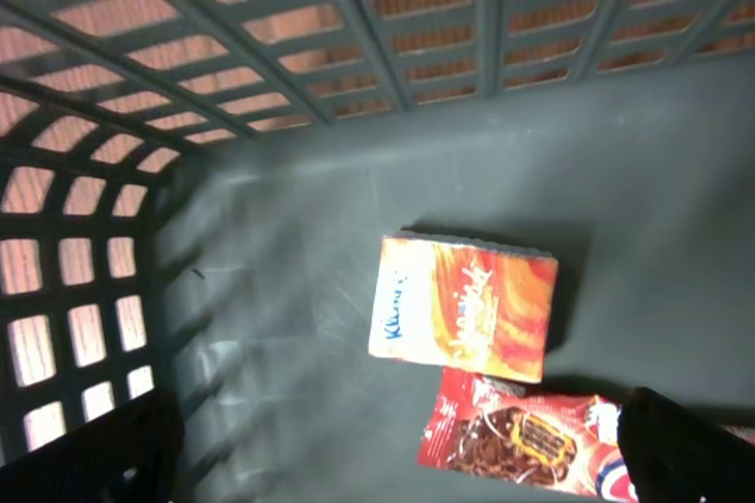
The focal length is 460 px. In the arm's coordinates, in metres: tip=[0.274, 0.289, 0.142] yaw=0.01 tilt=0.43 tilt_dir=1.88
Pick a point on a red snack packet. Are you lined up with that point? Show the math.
Red snack packet: at (537, 440)
Where the gripper would land: (428, 321)
Gap right in the image ≈ 0.048 m
Gap up in the image ≈ -0.053 m
Image right, in the arm's axes = (cos(yaw), sin(yaw)) = (cos(0.01), sin(0.01)) = (1.000, 0.010)
Image up, in the arm's axes = (-sin(yaw), cos(yaw)) = (-0.010, 1.000)
Move = gap right × image right + gap up × image up = 0.048 × (1.000, 0.010) + (-0.053) × (-0.010, 1.000) = (0.049, -0.053) m
Target = tip + move = (0.274, 0.289) + (0.049, -0.053) = (0.323, 0.236) m
Distance to move = √(0.049² + (-0.053)²) = 0.072 m
Lined up (within 0.02 m)? 0.072 ≥ 0.02, so no
